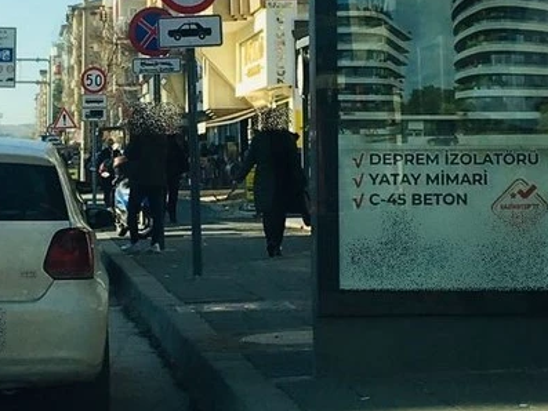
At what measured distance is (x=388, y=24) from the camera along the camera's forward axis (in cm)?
863

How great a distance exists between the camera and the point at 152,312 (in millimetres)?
13661

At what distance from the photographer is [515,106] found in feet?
28.9

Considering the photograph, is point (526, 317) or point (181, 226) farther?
point (181, 226)

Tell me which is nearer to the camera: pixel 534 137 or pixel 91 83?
pixel 534 137

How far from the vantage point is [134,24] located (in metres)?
19.1

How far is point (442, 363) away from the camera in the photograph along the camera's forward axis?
8936 mm

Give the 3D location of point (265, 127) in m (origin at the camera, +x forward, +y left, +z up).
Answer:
(19.42, 0.10, 0.95)

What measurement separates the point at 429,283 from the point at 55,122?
118 feet

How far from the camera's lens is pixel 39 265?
7989 mm

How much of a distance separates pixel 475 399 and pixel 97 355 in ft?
6.35

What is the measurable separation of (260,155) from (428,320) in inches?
409

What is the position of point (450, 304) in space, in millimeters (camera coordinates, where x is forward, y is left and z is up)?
(8848, -974, -545)

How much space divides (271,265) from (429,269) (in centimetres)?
924

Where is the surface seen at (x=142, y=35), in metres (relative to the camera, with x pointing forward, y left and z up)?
(19.09, 1.58, 2.06)

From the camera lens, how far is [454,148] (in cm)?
874

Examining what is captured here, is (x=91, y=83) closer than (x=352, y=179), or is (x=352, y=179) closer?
(x=352, y=179)

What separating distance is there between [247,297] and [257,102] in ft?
116

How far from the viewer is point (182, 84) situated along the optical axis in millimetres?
58485

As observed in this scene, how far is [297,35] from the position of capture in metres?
41.6

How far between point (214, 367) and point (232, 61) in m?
45.9
